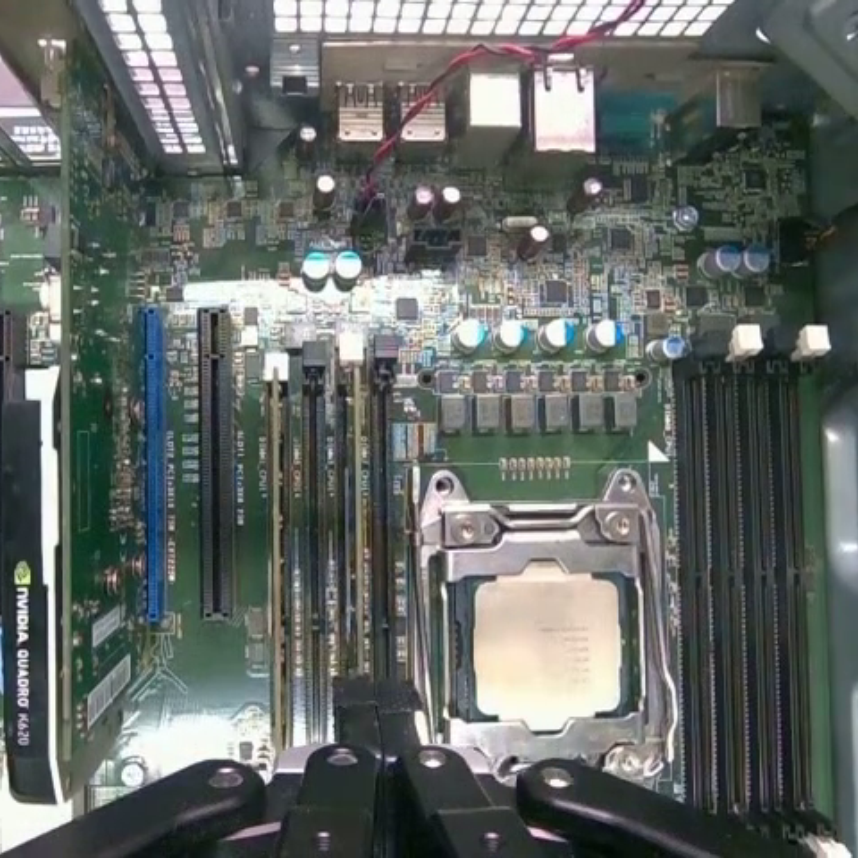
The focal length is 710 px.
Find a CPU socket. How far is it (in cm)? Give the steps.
Location: (542, 612)
Endpoints: (425, 625), (664, 623)
Apparent size = sqrt((664 - 425)^2 + (625 - 623)^2) = 239 px
Actual size ≈ 7.1 cm
Depth = focal length * actual size / apparent size = 710 * 7.1 / 239 = 21.1 cm
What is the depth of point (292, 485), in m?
0.210
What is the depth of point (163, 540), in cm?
21.0
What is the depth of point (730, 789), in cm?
20.9
